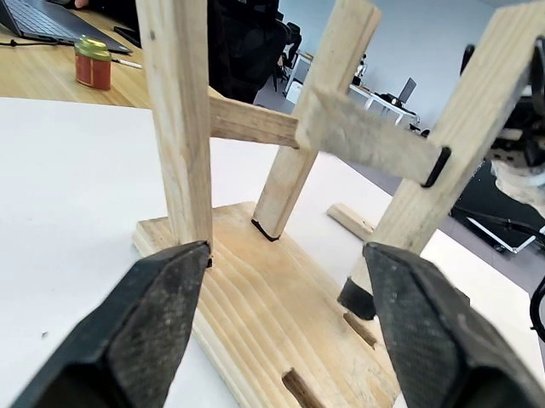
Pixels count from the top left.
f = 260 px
> How far is the point at (284, 368) from me, looking through this camera?
[1] 1 in [2] 4 in [3] 7 in [4] 2 in
3
> How far is the point at (144, 19) from me, looking through this camera?
[1] 5 in [2] 3 in
1
> How far is the point at (525, 175) from me, looking through this camera?
[1] 14 in [2] 22 in [3] 9 in
3
> How far is the point at (442, 196) from me, looking through this camera?
[1] 3 in [2] 5 in [3] 7 in [4] 10 in
3
> How far is the point at (108, 73) from me, looking through this camera?
[1] 9 in [2] 35 in [3] 68 in [4] 18 in
4
> How far is the point at (172, 101) from me, looking through this camera?
[1] 3 in [2] 5 in [3] 8 in
2
